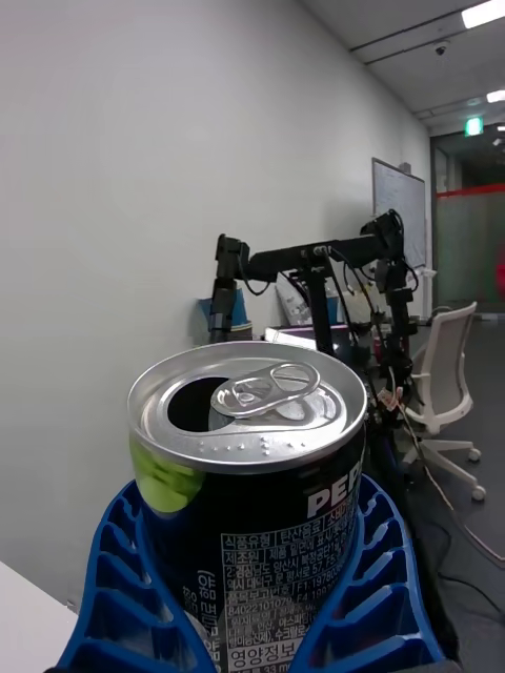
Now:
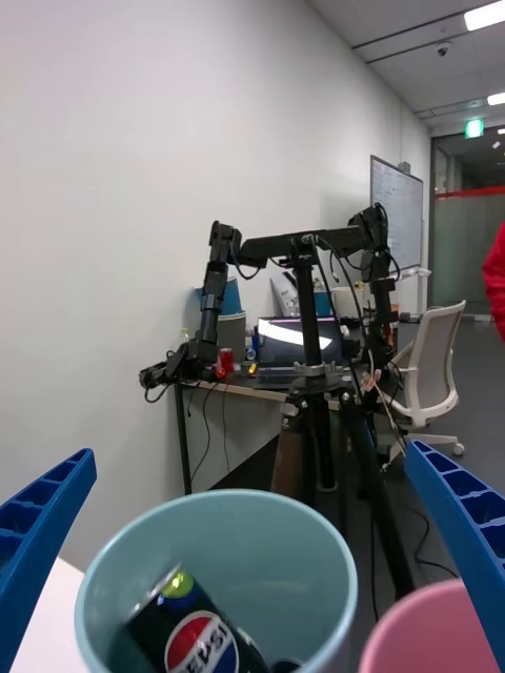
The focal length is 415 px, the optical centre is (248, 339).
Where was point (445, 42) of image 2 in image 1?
[443, 41]
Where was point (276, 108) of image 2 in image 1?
[275, 114]
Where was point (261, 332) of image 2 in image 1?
[268, 343]
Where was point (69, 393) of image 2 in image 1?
[74, 413]
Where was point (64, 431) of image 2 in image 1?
[70, 453]
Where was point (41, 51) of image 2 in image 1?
[35, 64]
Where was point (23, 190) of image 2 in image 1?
[21, 207]
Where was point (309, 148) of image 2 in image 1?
[310, 153]
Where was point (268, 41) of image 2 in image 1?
[265, 46]
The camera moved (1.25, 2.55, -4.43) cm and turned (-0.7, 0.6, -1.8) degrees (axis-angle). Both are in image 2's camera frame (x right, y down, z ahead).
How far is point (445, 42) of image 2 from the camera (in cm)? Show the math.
Match in image 1: (443, 41)
Lens distortion: too large to triangulate
Estimated depth ≈ 346.3 cm
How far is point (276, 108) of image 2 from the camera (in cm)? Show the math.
Match in image 1: (275, 114)
Lens distortion: small
Corrected for the turn = (275, 114) rotated by (0.7, -0.6, 1.8) degrees = (278, 108)
Disparity in x = 278 - 276 = 2 px, too small to triangulate
Estimated depth ≈ 239.8 cm
